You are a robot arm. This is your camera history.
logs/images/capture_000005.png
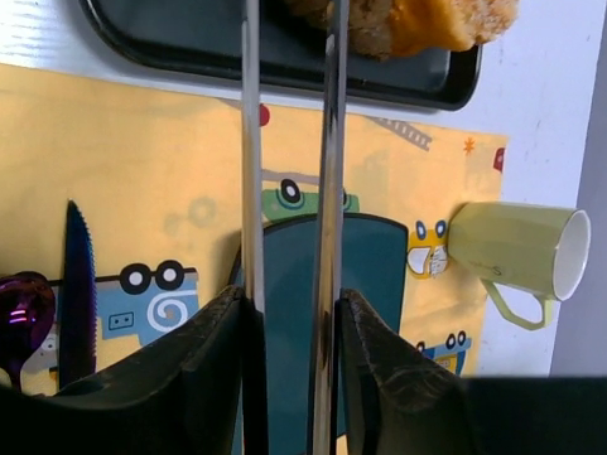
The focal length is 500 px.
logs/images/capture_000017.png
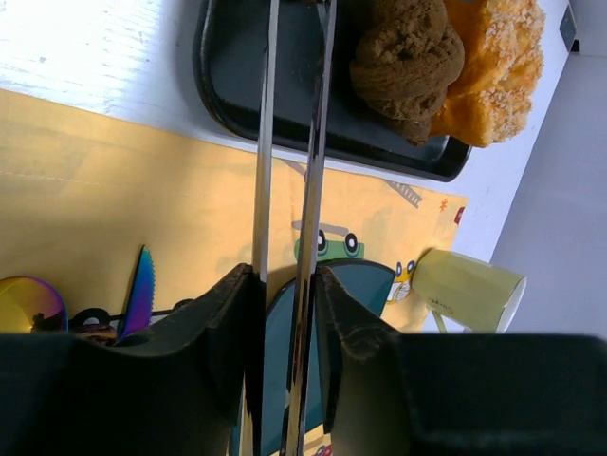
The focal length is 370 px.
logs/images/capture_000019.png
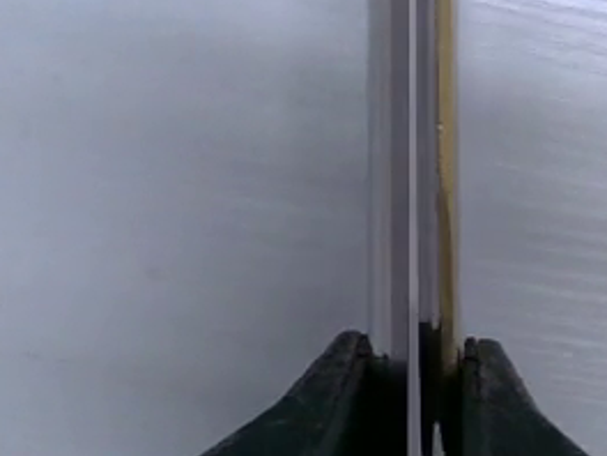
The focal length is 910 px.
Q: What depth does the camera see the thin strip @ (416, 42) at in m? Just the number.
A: 0.159
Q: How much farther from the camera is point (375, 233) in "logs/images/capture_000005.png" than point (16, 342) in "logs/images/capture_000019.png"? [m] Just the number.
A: 0.196
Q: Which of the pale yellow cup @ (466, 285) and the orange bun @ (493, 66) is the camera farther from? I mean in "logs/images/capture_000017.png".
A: pale yellow cup
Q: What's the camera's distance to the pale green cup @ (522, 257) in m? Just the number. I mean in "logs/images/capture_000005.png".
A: 0.430
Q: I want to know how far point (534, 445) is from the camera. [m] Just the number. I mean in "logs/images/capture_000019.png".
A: 0.092
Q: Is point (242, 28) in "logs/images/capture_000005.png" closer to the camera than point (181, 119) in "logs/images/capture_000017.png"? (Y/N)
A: N
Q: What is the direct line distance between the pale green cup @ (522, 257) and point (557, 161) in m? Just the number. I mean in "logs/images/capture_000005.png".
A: 0.279
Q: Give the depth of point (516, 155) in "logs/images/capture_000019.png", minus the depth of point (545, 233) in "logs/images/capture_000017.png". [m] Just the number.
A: -0.550
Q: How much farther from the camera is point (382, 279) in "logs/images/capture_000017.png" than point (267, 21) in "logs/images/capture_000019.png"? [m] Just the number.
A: 0.201
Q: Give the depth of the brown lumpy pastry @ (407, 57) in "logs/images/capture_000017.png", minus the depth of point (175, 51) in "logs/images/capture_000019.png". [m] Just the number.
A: 0.059
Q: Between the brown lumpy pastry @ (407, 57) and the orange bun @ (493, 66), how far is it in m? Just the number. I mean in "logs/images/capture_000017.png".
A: 0.064
